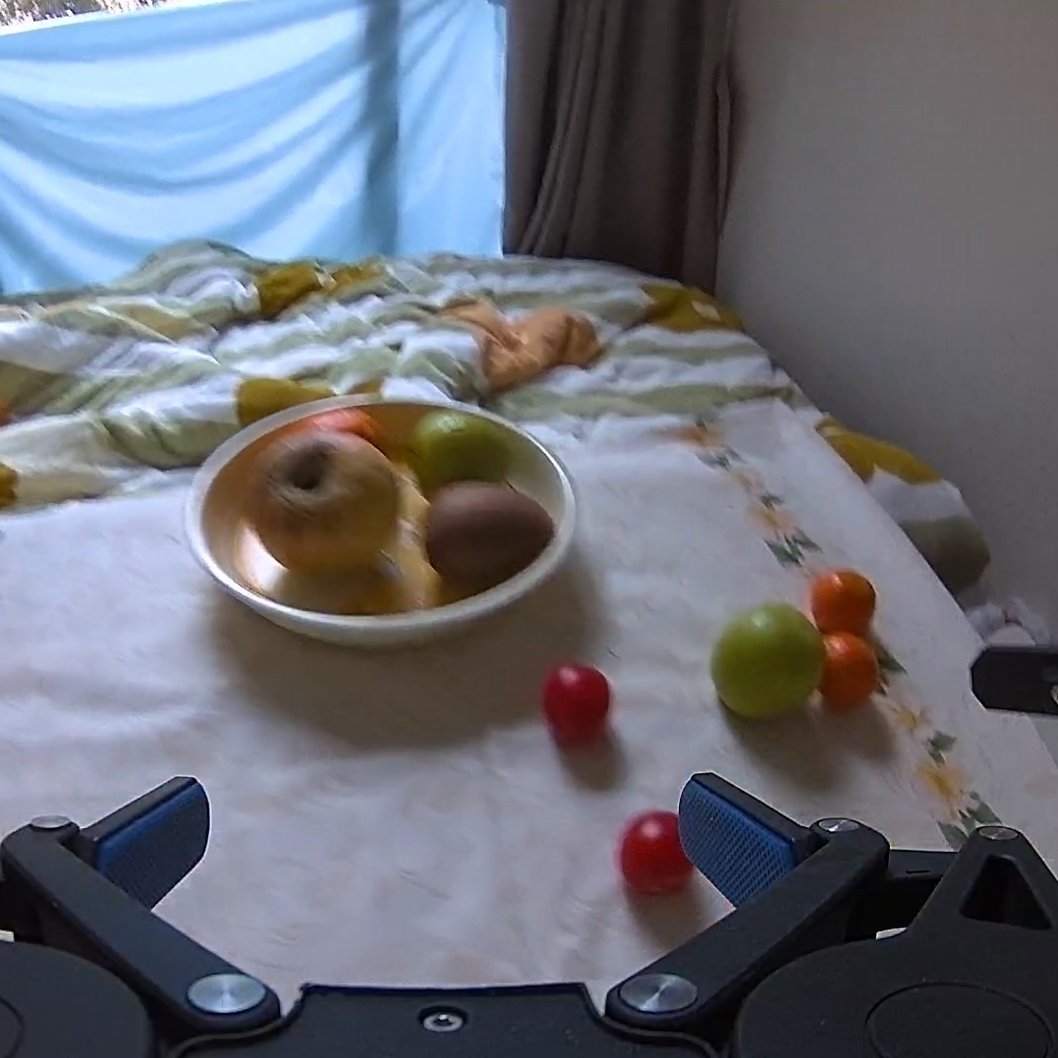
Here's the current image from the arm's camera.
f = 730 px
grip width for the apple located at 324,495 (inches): 2.7
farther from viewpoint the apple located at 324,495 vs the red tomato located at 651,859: apple
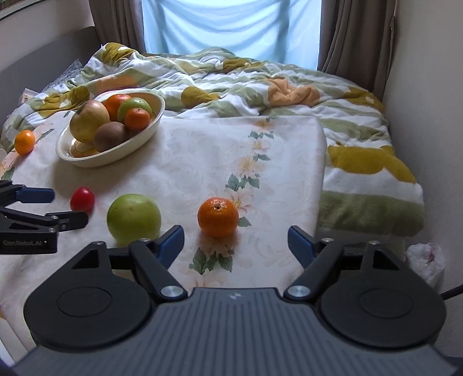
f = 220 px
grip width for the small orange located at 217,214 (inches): 1.4
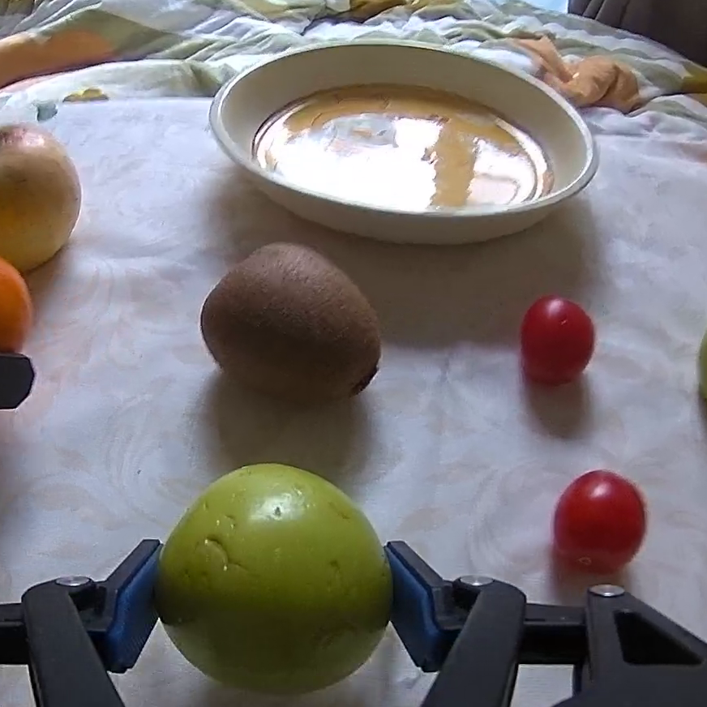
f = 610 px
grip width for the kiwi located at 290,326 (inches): 2.3
